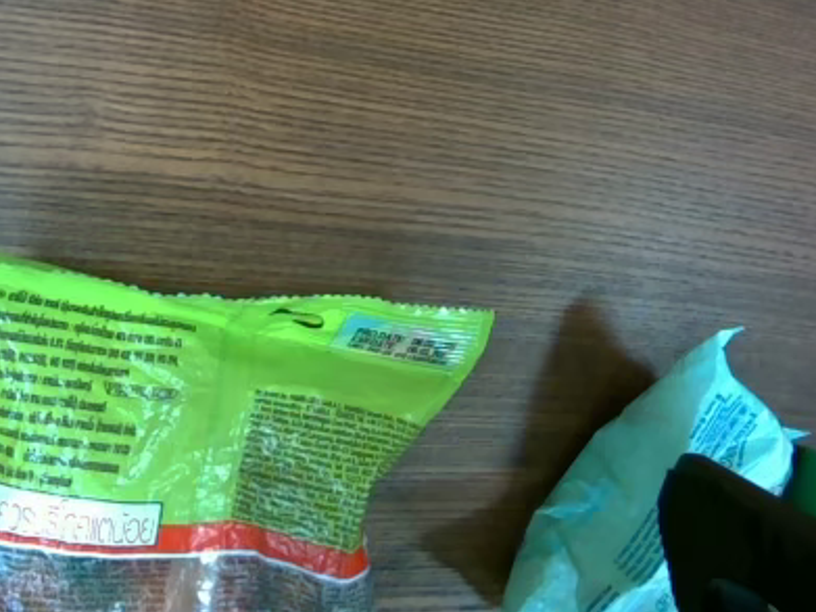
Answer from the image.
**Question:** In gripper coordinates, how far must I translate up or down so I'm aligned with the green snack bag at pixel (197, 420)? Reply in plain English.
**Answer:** The up/down move of the end effector in its own frame that lines it up with the green snack bag at pixel (197, 420) is 4.7 cm down.

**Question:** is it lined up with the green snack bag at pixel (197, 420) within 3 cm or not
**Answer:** no

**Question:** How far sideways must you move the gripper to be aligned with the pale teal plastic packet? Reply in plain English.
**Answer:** The off-center distance of the pale teal plastic packet from the gripper centerline is 8.5 cm right.

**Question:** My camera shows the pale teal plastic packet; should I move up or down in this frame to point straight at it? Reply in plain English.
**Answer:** In the wrist camera frame, the gripper points at the pale teal plastic packet by going down.

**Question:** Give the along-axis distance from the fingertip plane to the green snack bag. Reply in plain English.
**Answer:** Measured along the approach axis, the fingertips are short of the green snack bag by 7.1 cm.

